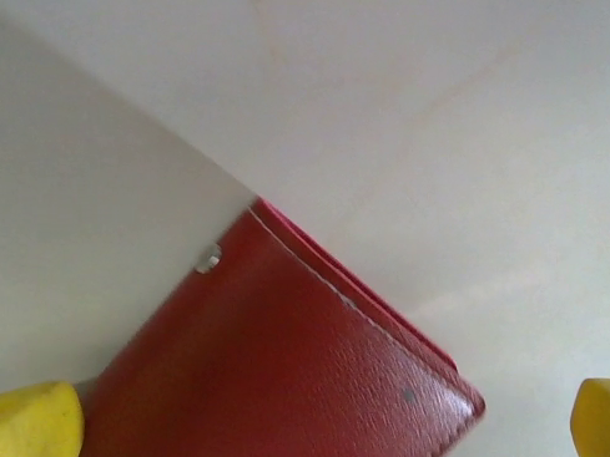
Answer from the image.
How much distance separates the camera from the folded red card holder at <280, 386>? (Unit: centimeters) 10.7
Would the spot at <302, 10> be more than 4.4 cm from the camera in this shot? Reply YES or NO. YES
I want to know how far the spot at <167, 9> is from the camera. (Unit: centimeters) 9.9
